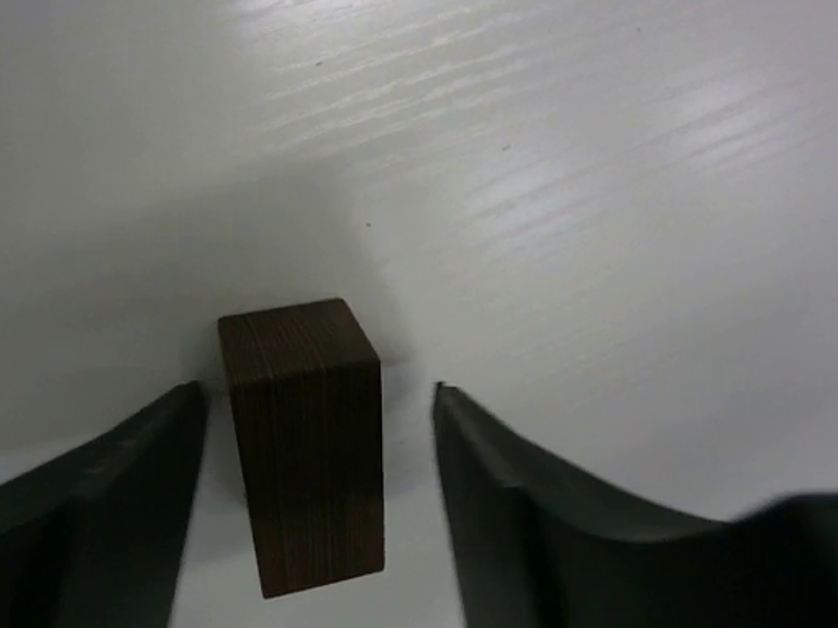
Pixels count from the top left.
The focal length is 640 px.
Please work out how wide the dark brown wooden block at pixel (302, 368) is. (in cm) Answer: 2.8 cm.
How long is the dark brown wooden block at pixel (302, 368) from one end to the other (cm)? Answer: 6.3 cm.
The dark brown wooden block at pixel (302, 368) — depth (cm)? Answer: 12.0 cm.
